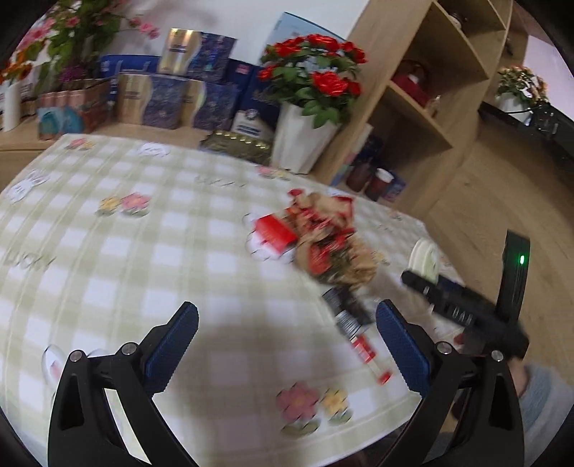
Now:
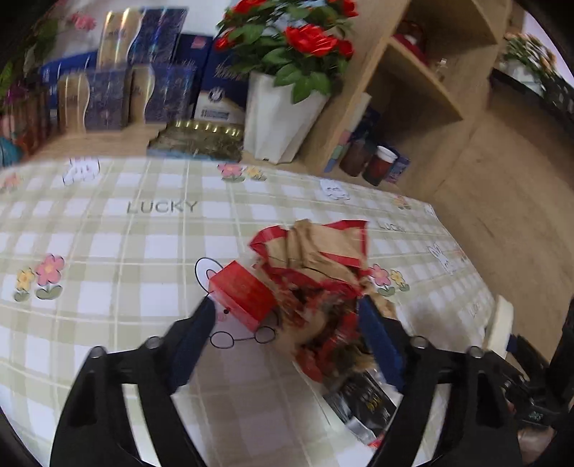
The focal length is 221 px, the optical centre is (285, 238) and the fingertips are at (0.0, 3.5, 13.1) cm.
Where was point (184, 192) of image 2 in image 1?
[235, 177]
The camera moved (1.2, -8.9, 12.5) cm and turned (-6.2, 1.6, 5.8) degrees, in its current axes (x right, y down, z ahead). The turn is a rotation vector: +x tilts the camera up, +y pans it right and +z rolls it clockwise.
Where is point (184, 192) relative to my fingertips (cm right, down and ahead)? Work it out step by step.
In image 1: (235, 177)
Lens distortion: small
Corrected for the turn = (235, 177) rotated by (6.2, -1.6, -5.8) degrees = (219, 156)
Shift in y = 156 - 192 = -36 px
Pixels from centre = 156 - 238 = -82 px
Depth = (focal length · move down - pixels from centre · move ahead) / shift = (221 · (-8.9) - (-82) · 12.5) / (-36) = (-1966.9 - (-1025)) / (-36) = -941.9 / (-36) = 26.2 cm
Right of the camera ≈ -13.2 cm
Down from the camera ≈ -6.1 cm
From the fingertips = (right, down, depth) - fingertips = (-13.2, -6.1, 26.2) - (0.0, 3.5, 13.1) = (-13.2, -9.6, 13.1) cm
Is that point where the fingertips would close? no
